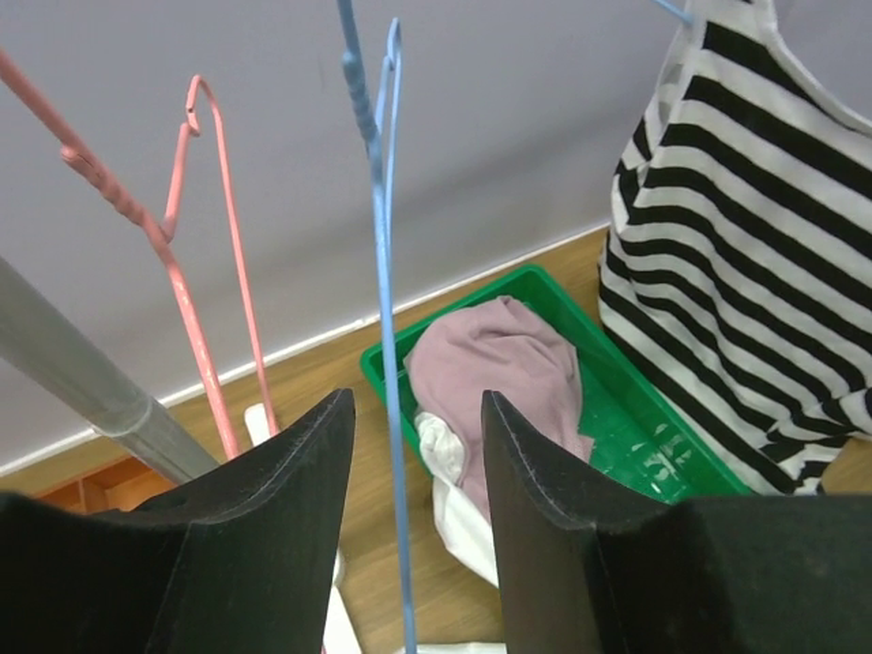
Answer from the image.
Q: which way must the cloth seen at (737, 266) travel sideways to end up centred in the photo?
(a) right
(b) left
A: b
Q: Pick right or left: where is the pink garment seen at (492, 346) relative to the gripper jaws in the photo?
(a) left
(b) right
A: b
